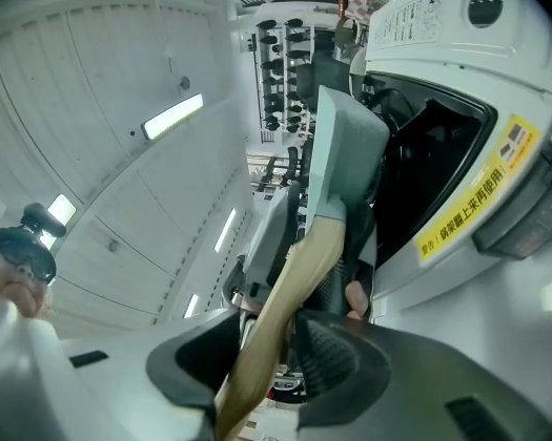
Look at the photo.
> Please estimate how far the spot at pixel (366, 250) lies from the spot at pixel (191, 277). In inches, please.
128.1 inches
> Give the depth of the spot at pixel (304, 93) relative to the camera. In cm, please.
123.6 centimetres
